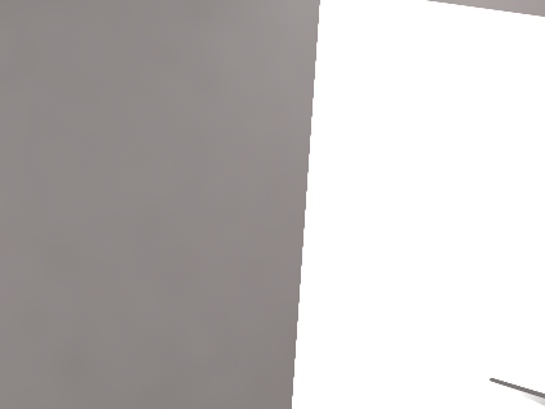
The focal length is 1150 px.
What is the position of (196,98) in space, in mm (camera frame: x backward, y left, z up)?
(-4810, 310, 439)

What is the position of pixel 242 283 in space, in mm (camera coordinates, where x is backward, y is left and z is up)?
(-4831, 125, -331)

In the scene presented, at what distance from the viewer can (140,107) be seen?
4.76 metres

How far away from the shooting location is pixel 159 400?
475 cm

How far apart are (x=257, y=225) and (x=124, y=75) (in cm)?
82

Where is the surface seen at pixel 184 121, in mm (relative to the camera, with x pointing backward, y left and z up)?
(-4798, 363, 341)

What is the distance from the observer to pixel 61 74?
185 inches

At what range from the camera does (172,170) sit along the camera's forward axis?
478 cm

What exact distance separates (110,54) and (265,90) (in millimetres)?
653

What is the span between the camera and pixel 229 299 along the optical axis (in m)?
4.82

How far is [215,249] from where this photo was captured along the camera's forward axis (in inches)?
189

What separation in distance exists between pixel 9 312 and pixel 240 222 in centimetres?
99

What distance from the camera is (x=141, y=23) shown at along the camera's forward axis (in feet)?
15.6

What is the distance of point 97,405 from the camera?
4694mm

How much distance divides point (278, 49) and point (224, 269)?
96 centimetres

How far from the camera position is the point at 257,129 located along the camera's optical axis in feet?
15.9

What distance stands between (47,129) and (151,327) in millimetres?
901
